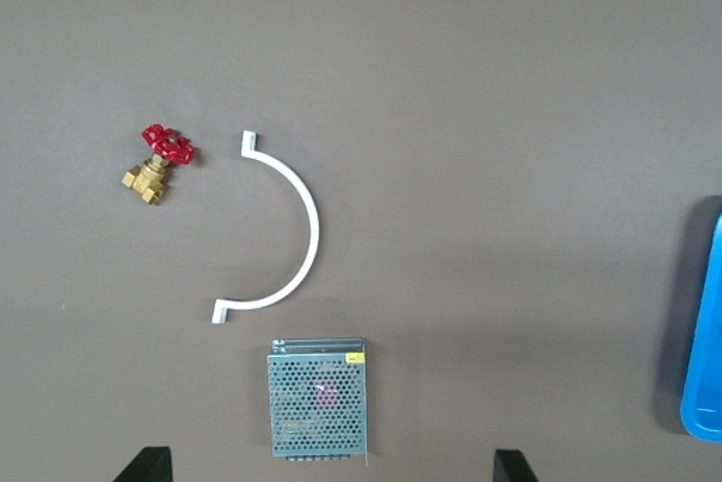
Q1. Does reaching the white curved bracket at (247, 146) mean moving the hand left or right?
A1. Left

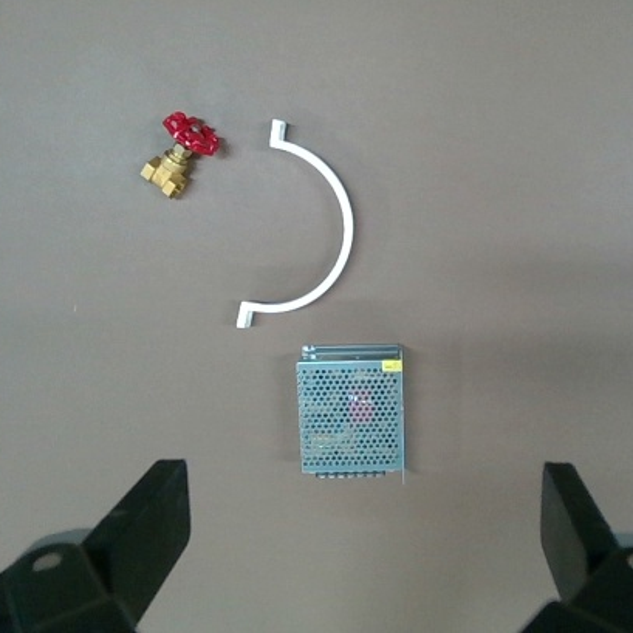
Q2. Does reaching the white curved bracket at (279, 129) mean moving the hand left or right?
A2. Left

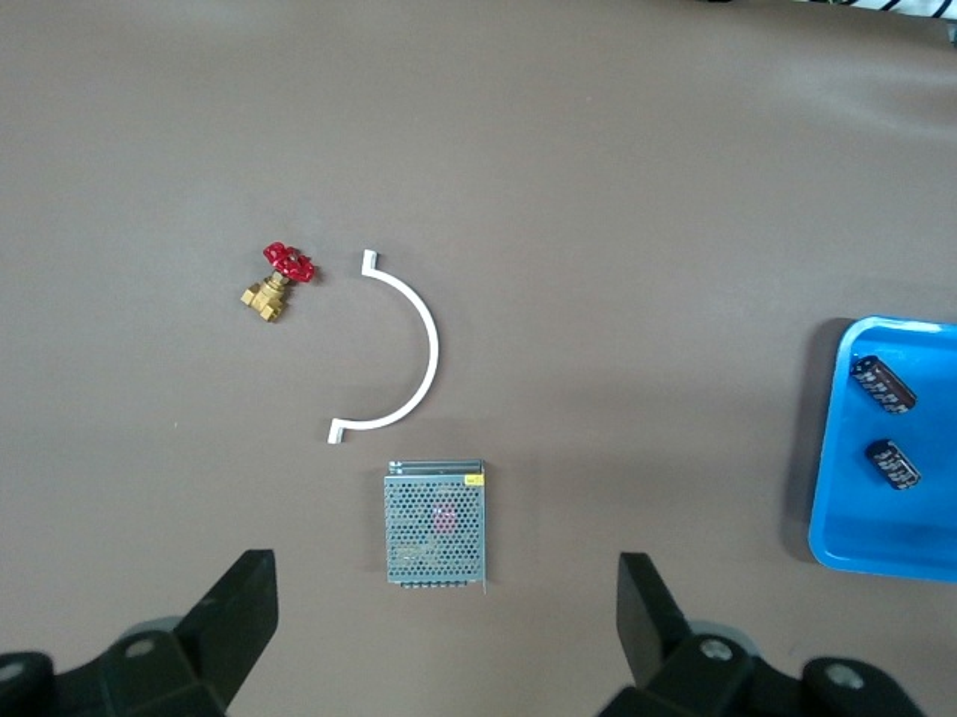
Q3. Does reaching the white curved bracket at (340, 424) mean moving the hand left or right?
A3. Left

